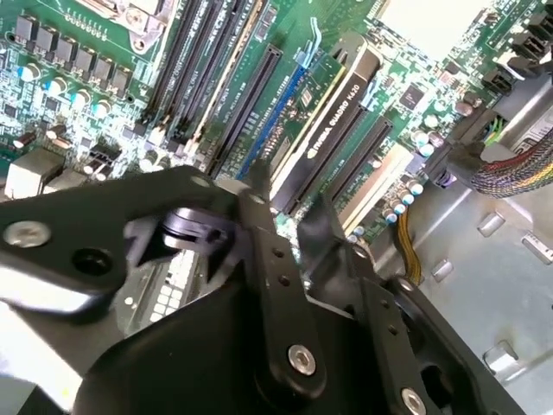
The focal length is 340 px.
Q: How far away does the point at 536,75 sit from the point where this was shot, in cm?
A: approximately 19.0 cm
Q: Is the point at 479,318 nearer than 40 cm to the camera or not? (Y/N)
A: Y
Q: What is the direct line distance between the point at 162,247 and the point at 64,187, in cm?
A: approximately 15.3 cm
